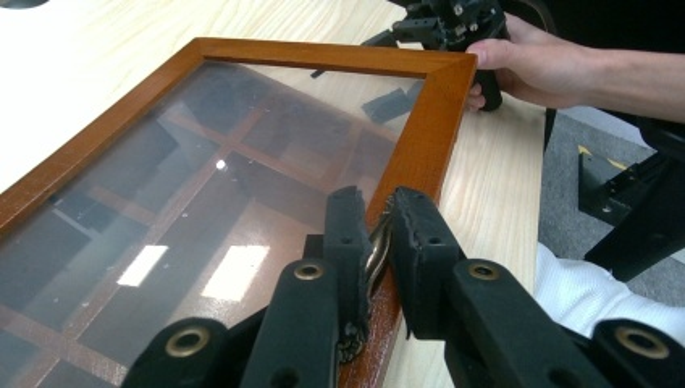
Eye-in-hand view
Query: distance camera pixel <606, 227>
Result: approx. 128.0 cm
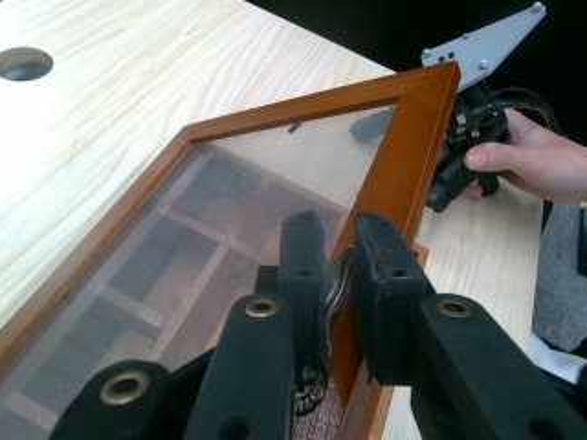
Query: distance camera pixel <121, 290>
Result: approx. 23.5 cm
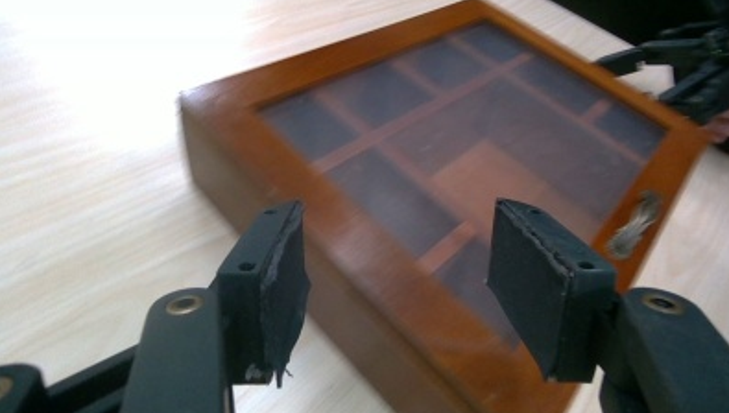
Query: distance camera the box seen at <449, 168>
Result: approx. 19.7 cm
